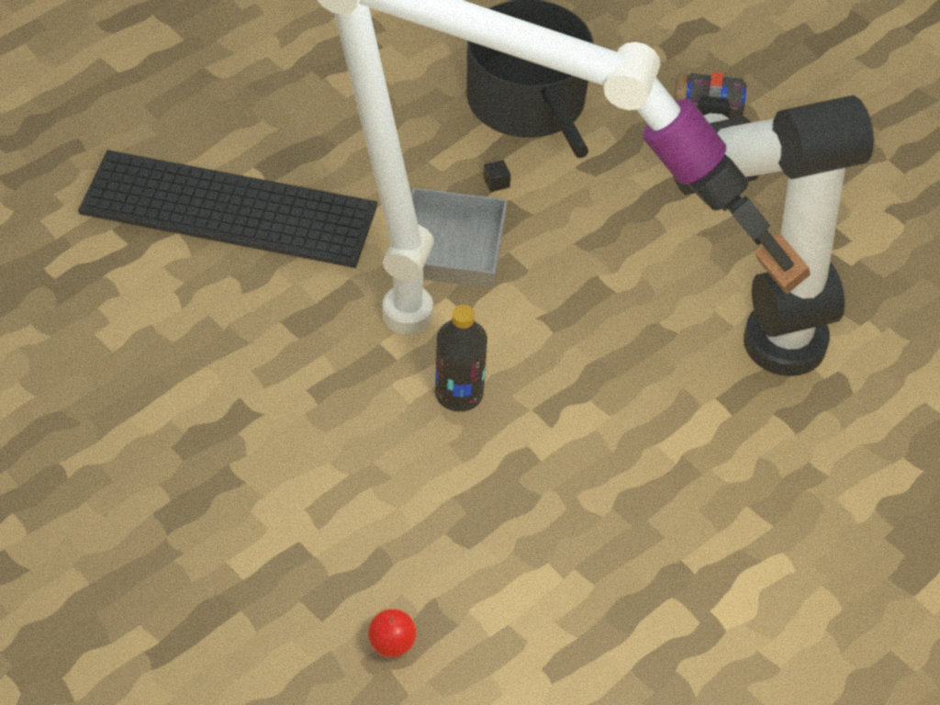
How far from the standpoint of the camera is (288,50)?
2.966 metres

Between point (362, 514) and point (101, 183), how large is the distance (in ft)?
2.338

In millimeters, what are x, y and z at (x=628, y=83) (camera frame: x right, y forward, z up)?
(189, 2152, 321)

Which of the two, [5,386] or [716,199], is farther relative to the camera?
[5,386]

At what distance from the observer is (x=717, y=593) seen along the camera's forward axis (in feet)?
7.779

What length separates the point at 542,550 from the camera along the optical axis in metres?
2.402

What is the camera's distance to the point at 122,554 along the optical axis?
2.374 m

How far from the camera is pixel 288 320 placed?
2622mm

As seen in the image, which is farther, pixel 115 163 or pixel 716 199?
pixel 115 163

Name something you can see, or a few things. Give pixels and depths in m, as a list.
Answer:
- keyboard [229, 208]: 2.728 m
- block [777, 271]: 2.262 m

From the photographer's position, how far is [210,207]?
8.949 feet

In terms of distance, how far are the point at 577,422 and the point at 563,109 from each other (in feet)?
1.660

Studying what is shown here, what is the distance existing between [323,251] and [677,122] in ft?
2.308

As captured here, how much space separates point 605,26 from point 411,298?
0.729m

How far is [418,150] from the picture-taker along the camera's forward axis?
284.0 centimetres

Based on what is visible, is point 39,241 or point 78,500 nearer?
point 78,500

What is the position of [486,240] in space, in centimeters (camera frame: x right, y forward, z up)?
(2.4, 272.7, 17.0)

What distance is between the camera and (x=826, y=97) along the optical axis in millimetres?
2944
